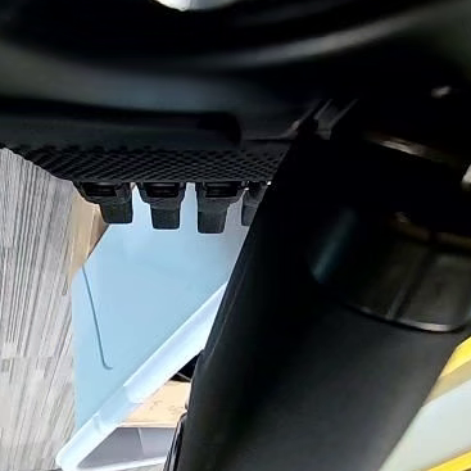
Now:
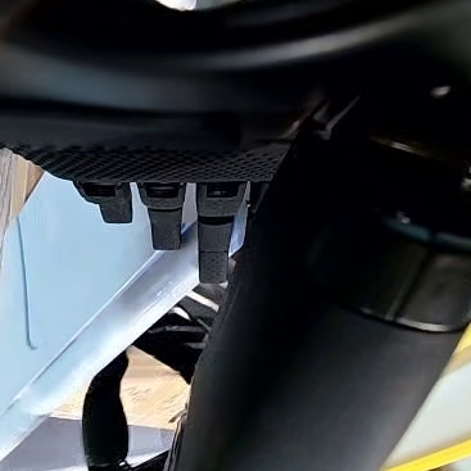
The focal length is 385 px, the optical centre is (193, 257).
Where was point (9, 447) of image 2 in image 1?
[102, 443]
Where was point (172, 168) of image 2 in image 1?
on the gripper
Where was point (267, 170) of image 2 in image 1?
on the gripper
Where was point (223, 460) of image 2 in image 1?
on the gripper
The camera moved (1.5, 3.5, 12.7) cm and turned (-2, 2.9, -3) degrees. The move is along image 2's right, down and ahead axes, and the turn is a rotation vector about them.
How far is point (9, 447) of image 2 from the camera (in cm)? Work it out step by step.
In image 1: (102, 443)
Lens distortion: small
Corrected for the turn = (102, 443) rotated by (2, -2.9, 3) degrees = (73, 424)
Shift in x = 73 - 9 = 64 px
Pixels from centre = 73 - 193 = -120 px
Depth = (focal length * move right - pixels from centre * move ahead) / shift = (385 * 1.5 - (-120) * 12.7) / 64 = (577.5 - (-1524)) / 64 = 2101.5 / 64 = 32.8 cm
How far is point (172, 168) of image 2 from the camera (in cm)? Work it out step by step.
In image 1: it moves with the camera, so can't triangulate
Depth by eye ≈ 8.1 cm
